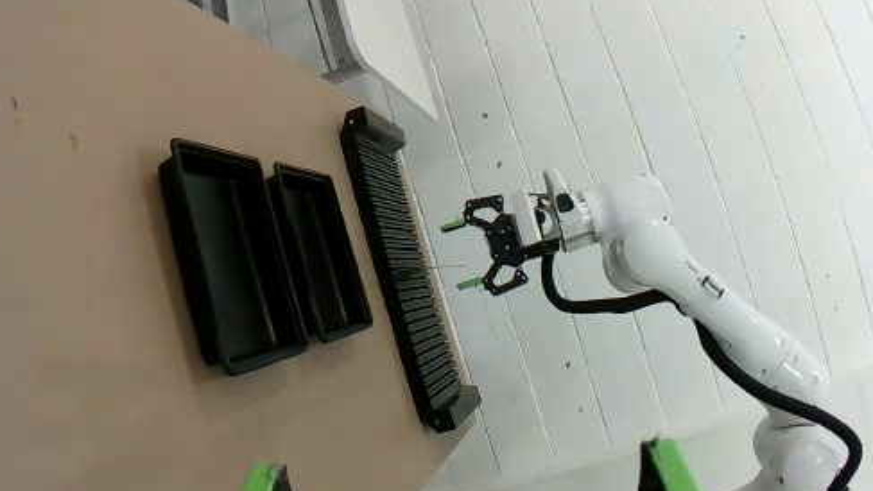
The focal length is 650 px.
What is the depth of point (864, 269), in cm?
186.1
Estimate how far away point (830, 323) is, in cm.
188.8
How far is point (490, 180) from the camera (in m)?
2.168
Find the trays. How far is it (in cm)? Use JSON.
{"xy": [233, 257], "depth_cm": 55.3}
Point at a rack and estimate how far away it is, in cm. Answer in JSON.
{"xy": [402, 271], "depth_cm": 95.0}
